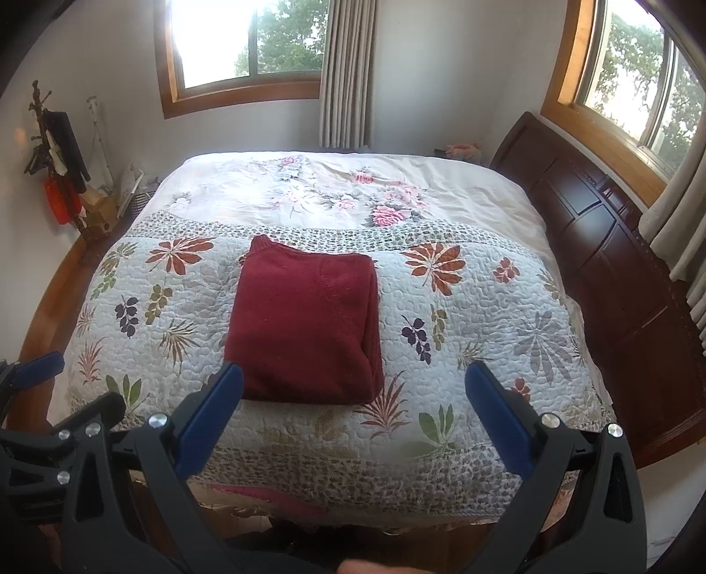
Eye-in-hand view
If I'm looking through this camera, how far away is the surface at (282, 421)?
36.8 centimetres.
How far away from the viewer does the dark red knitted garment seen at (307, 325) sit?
38.9 centimetres.
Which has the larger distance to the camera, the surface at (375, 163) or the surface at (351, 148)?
The surface at (351, 148).
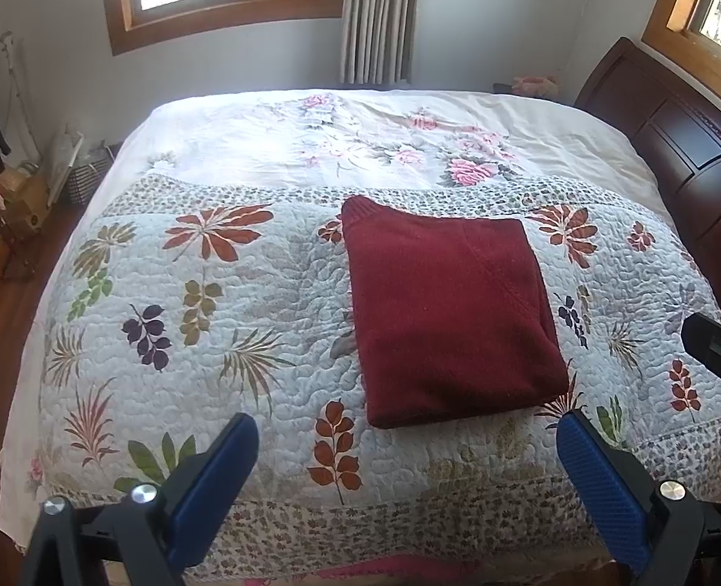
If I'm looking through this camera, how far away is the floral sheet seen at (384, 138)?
111.8 centimetres.
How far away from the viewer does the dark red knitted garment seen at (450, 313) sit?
39.3 centimetres.
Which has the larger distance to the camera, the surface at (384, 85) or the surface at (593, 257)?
The surface at (384, 85).
